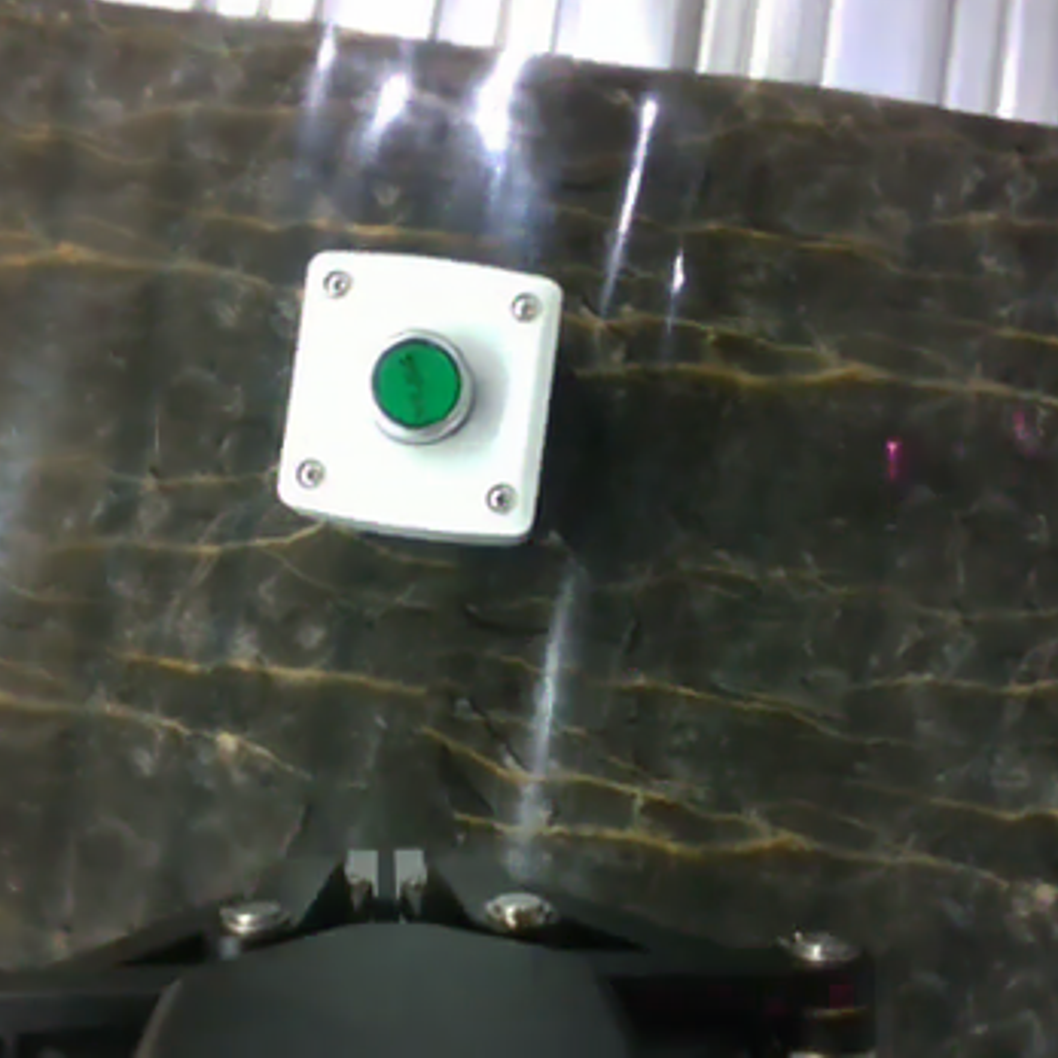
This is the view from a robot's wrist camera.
Give the depth of the green push button relative to the camera. Give it in m.
Approx. 0.354 m

Estimate the green push button's real width, not how big it looks in the image. Give it in m.
Approx. 0.024 m

